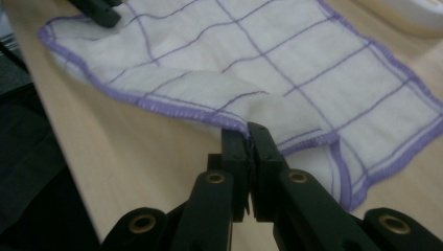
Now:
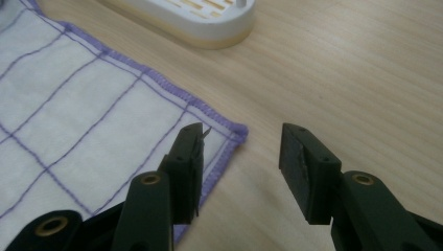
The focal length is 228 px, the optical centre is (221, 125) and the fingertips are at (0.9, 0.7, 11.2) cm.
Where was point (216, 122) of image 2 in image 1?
[430, 100]
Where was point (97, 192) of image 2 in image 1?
[335, 118]
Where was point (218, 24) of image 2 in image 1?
out of view
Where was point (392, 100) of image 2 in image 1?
out of view
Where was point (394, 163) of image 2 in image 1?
out of view
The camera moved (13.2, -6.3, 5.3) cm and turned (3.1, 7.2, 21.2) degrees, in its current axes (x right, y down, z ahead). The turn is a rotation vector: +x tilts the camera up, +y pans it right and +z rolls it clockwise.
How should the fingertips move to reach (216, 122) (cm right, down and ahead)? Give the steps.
In image 1: (430, 100)
Lens distortion: small
With the camera's turn undone = (430, 100) rotated by (-3.1, -7.2, -21.2) degrees = (363, 53)
Parallax in x = 363 − 216 = 147 px
Pixels from centre = 363 − 221 = 142 px
Depth = (focal length × move right − pixels from centre × move ahead) ÷ parallax = (228 × 13.2 − 142 × 5.3) ÷ 147 = (3009.6 − 752.6) ÷ 147 = 2257 ÷ 147 = 15.4 cm
Right of the camera = (x − centre x) × depth ÷ focal length = (216 − 221) × 15.4 ÷ 228 = -0.3 cm
Down from the camera = (y − centre y) × depth ÷ focal length = (122 − 125) × 15.4 ÷ 228 = -0.2 cm
Offset = (right, down, depth) − fingertips = (-0.3, -0.2, 15.4) − (0.9, 0.7, 11.2) = (-1.2, -0.9, 4.2) cm
Between the fingers? no
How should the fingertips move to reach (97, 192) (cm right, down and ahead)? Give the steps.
In image 1: (335, 118)
Lens distortion: small
With the camera's turn undone = (335, 118) rotated by (-3.1, -7.2, -21.2) degrees = (294, 97)
Parallax in x = 294 − 97 = 197 px
Pixels from centre = 294 − 221 = 73 px
Depth = (focal length × move right − pixels from centre × move ahead) ÷ parallax = (228 × 13.2 − 73 × 5.3) ÷ 197 = (3009.6 − 386.9) ÷ 197 = 2622.7 ÷ 197 = 13.3 cm
Right of the camera = (x − centre x) × depth ÷ focal length = (97 − 221) × 13.3 ÷ 228 = -7.2 cm
Down from the camera = (y − centre y) × depth ÷ focal length = (192 − 125) × 13.3 ÷ 228 = 3.9 cm
Offset = (right, down, depth) − fingertips = (-7.2, 3.9, 13.3) − (0.9, 0.7, 11.2) = (-8.1, 3.2, 2.1) cm
Between the fingers? no
